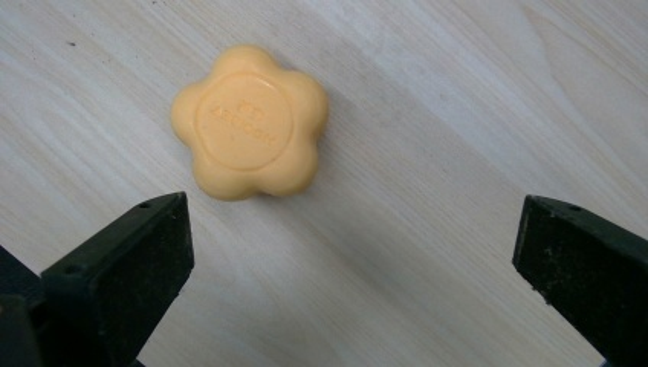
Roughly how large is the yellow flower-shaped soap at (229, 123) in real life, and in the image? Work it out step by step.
Actual size ≈ 6.0 cm
Opposite edges: (173, 123), (324, 123)
Apparent size = 324 − 173 = 151 px
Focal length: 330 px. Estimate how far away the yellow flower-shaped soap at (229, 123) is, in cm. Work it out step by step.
Distance = focal length × actual size ÷ apparent size = 330 × 6.0 ÷ 151 = 13.1 cm
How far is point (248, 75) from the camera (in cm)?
13.0
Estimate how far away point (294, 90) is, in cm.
13.1
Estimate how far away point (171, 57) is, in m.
0.17
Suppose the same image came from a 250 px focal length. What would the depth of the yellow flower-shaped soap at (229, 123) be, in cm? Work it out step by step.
Distance = focal length × actual size ÷ apparent size = 250 × 6.0 ÷ 151 = 9.9 cm
